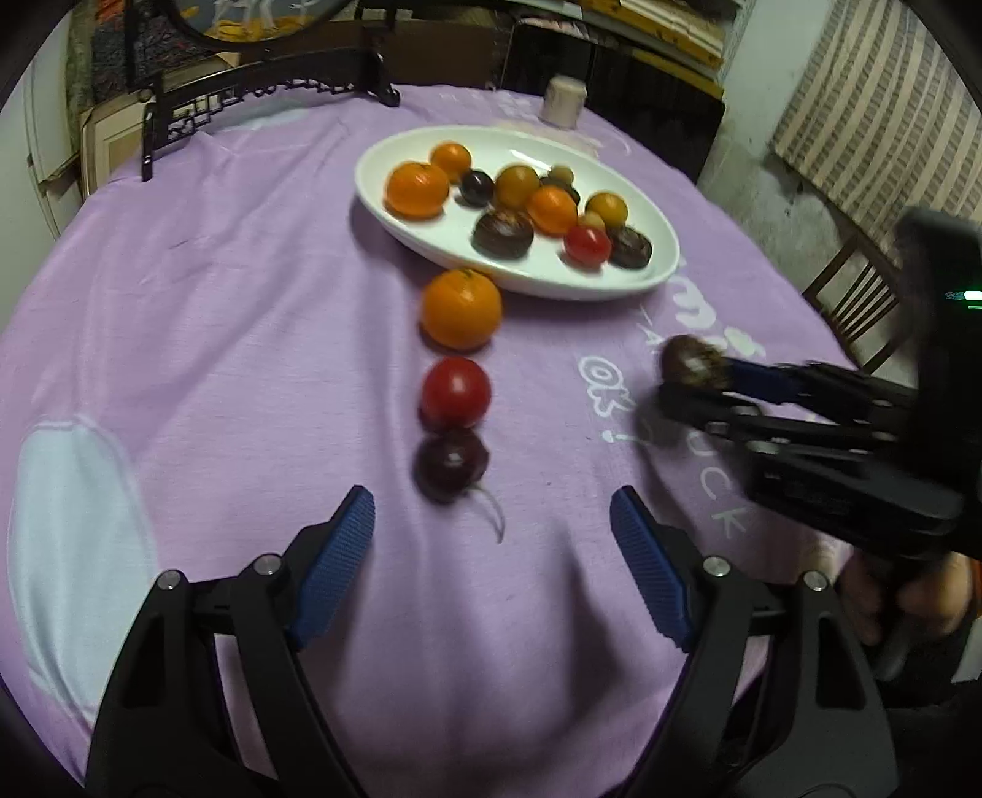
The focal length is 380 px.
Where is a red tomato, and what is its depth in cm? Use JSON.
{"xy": [455, 397], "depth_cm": 14.5}
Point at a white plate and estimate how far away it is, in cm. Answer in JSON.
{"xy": [516, 275], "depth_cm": 18.4}
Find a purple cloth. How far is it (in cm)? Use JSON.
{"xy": [223, 314], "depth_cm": 16.7}
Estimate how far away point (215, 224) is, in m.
0.205
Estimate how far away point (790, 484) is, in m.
0.087
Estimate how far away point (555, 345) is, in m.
0.210
